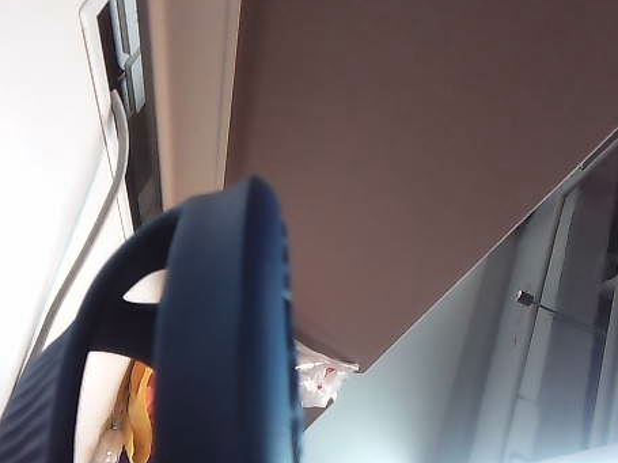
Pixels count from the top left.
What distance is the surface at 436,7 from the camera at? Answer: 422 millimeters
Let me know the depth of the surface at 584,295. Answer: 4335 millimeters
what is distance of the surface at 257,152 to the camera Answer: 635 millimeters
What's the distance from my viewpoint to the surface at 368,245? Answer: 702 millimeters
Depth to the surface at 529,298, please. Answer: 4533 millimeters
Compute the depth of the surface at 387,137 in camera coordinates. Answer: 543 millimeters
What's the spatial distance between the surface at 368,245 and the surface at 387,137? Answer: 186 millimeters
